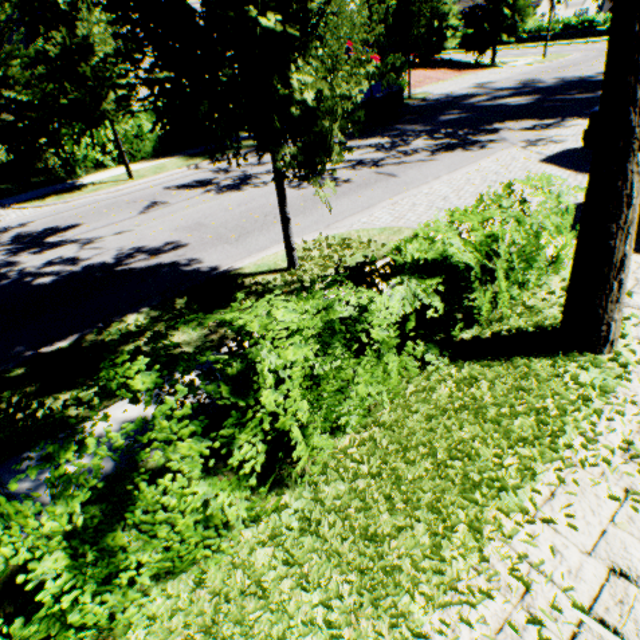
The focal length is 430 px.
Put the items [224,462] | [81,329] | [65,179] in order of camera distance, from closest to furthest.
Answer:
[224,462] → [81,329] → [65,179]

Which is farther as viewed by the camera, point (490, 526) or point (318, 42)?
point (318, 42)

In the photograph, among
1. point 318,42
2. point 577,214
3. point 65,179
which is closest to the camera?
point 318,42

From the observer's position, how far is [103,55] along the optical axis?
12.9 metres

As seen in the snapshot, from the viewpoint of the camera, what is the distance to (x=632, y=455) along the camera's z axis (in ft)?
12.4

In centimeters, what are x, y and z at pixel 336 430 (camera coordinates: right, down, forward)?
(16, 113, 434)

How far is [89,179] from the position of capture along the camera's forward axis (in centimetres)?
1617

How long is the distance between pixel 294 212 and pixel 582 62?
28367 mm

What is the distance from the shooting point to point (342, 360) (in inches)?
158

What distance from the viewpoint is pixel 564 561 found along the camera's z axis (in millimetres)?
3149

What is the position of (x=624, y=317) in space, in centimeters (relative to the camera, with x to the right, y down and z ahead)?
(387, -2, 546)

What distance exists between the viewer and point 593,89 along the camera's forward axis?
19.6 metres

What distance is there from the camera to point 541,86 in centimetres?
2197

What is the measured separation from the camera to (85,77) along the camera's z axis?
13106 millimetres

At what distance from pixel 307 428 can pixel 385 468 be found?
81 cm

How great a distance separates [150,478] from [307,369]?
1961 mm

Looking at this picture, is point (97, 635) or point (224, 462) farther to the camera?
point (224, 462)

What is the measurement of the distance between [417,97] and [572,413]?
2320cm

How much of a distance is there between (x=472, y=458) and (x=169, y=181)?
14.0 meters

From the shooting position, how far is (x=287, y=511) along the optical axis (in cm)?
377

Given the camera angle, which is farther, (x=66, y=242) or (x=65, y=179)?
(x=65, y=179)

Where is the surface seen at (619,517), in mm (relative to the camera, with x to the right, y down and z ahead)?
(2388, 1580, 3379)

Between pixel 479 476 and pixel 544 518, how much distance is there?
59cm
